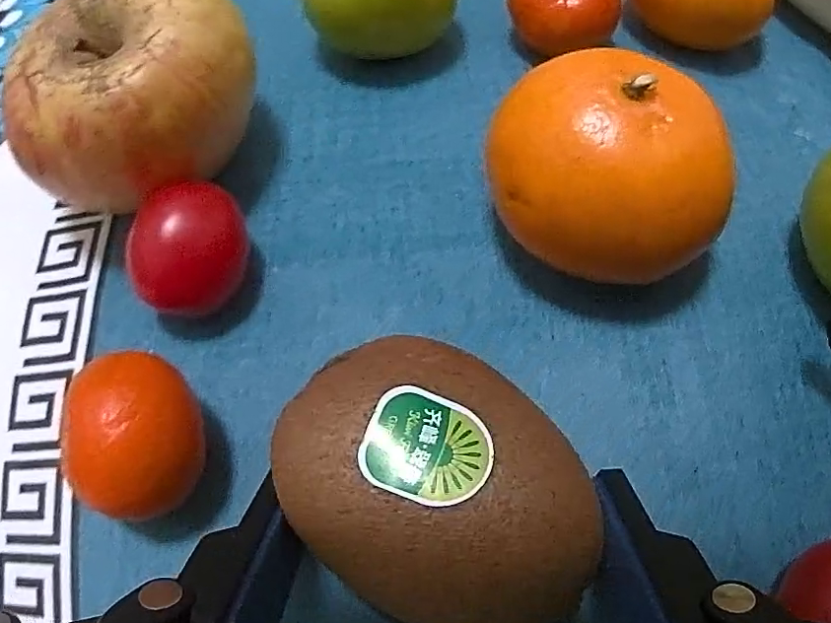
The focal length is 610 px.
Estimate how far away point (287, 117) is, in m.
0.181
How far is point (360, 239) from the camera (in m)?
0.159
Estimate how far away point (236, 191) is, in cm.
16.7
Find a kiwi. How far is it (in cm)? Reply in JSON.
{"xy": [439, 485], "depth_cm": 9.2}
